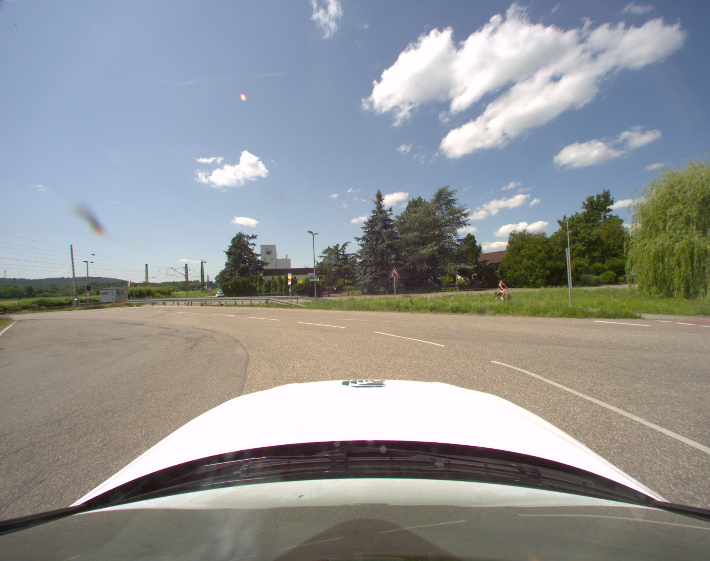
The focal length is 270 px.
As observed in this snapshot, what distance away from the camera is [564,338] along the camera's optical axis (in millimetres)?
7035

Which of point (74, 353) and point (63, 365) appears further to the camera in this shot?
point (74, 353)

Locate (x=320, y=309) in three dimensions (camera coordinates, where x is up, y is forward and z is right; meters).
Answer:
(-2.18, 19.24, -2.85)

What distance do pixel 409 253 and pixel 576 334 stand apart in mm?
34619

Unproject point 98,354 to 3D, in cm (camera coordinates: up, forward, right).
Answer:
(-190, 678, -668)

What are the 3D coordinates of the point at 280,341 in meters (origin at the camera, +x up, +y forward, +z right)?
(-1.75, 7.47, -2.22)

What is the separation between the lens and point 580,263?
132 feet

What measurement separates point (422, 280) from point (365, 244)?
34.3ft

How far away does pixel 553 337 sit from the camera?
7166 mm

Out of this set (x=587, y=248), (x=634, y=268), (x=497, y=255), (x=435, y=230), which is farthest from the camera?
(x=497, y=255)

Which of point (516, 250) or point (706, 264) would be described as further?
point (516, 250)

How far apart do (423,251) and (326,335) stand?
3321cm

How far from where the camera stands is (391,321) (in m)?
11.9

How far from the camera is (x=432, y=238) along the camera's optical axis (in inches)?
1760

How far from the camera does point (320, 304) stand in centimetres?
2114

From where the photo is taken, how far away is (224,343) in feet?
24.5

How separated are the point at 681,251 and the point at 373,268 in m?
26.6

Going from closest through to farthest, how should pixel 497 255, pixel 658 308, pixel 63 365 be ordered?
pixel 63 365 < pixel 658 308 < pixel 497 255

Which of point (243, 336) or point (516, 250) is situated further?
point (516, 250)

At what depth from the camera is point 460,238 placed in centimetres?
4337

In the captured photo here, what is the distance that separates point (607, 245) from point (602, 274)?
5473 millimetres

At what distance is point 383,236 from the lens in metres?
36.4

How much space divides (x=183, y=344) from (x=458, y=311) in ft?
41.7
